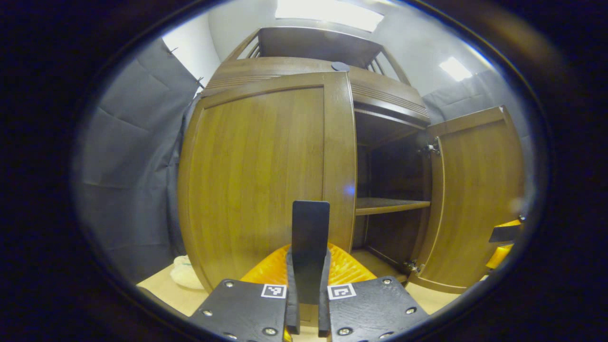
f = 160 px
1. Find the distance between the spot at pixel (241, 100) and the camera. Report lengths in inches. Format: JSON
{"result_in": 5.7}
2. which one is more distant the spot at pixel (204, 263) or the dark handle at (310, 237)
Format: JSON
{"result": "spot at pixel (204, 263)"}
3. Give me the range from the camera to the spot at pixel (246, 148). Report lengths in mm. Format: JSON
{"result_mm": 141}
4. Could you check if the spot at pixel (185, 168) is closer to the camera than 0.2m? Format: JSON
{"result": true}
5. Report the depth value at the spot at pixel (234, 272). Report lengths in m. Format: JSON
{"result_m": 0.125}
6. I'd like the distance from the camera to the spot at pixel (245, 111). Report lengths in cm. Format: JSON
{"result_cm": 14.5}
